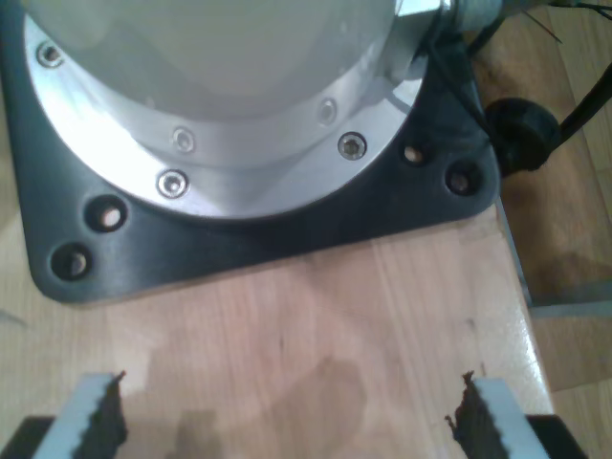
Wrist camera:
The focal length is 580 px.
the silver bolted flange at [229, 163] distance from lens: 167 mm
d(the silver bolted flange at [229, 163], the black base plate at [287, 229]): 28 mm
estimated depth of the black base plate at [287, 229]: 180 mm
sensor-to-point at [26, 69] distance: 182 mm
